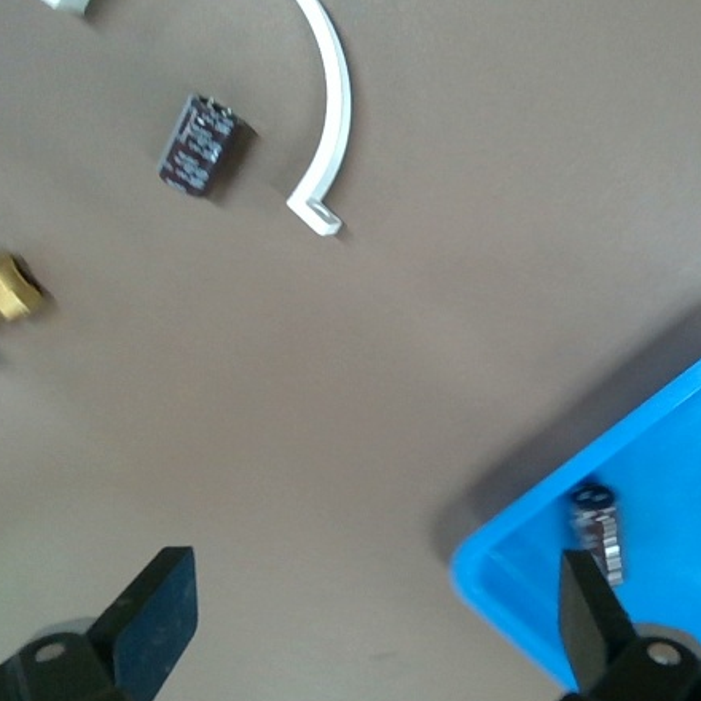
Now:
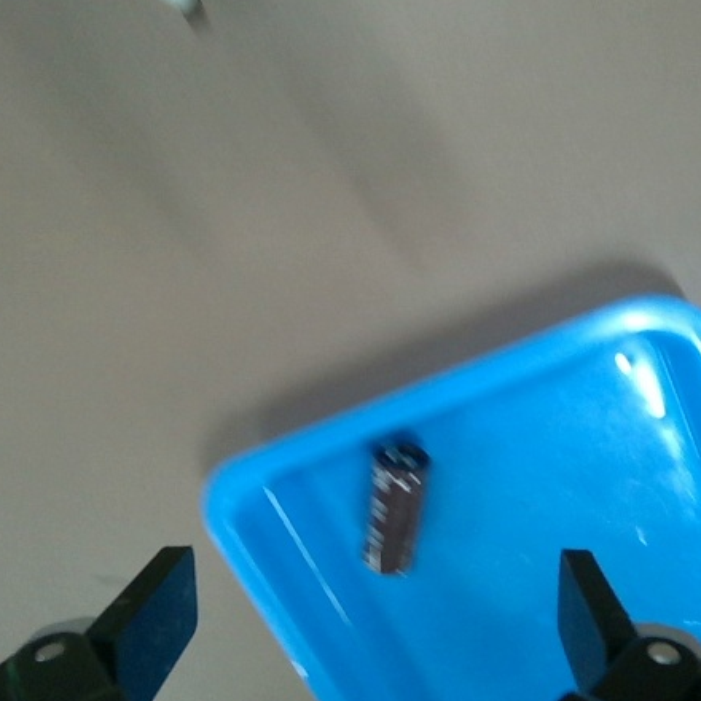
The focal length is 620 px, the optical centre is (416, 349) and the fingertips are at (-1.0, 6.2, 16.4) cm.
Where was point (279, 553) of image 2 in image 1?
[516, 599]
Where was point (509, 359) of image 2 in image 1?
[663, 403]
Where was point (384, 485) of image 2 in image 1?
[588, 522]
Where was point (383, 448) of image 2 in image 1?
[575, 495]
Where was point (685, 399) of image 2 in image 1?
out of view
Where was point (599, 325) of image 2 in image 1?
out of view
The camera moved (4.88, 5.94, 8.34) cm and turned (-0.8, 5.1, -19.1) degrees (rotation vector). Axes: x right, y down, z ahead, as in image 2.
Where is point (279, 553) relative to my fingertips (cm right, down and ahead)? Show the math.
In image 1: (516, 599)
Lens distortion: small
Without the rotation = (516, 599) rotated by (0.8, -5.1, 19.1) degrees = (376, 598)
Shift in x = 376 - 279 = 97 px
Pixels from centre = 376 - 416 = -40 px
Depth = (focal length * move right - pixels from centre * move ahead) / shift = (620 * 4.88 - (-40) * 8.34) / 97 = (3025.6 - (-333.6)) / 97 = 3359.2 / 97 = 34.6 cm
Right of the camera = (x - centre x) * depth / focal length = (279 - 416) * 34.6 / 620 = -7.6 cm
Down from the camera = (y - centre y) * depth / focal length = (553 - 349) * 34.6 / 620 = 11.4 cm
From the fingertips = (right, down, depth) - fingertips = (-7.6, 11.4, 34.6) - (-1.0, 6.2, 16.4) = (-6.6, 5.2, 18.2) cm
Between the fingers? no
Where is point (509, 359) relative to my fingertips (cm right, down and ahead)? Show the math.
In image 1: (663, 403)
Lens distortion: small
Without the rotation = (663, 403) rotated by (0.8, -5.1, 19.1) degrees = (573, 460)
Shift in y = 460 - 359 = 101 px
Pixels from centre = 460 - 349 = 111 px
Depth = (focal length * move down - pixels from centre * move ahead) / shift = (620 * 5.94 - 111 * 8.34) / 101 = (3682.8 - 925.74) / 101 = 2757.06 / 101 = 27.3 cm
Right of the camera = (x - centre x) * depth / focal length = (509 - 416) * 27.3 / 620 = 4.1 cm
Down from the camera = (y - centre y) * depth / focal length = (359 - 349) * 27.3 / 620 = 0.4 cm
From the fingertips = (right, down, depth) - fingertips = (4.1, 0.4, 27.3) - (-1.0, 6.2, 16.4) = (5.1, -5.8, 10.9) cm
Between the fingers? no
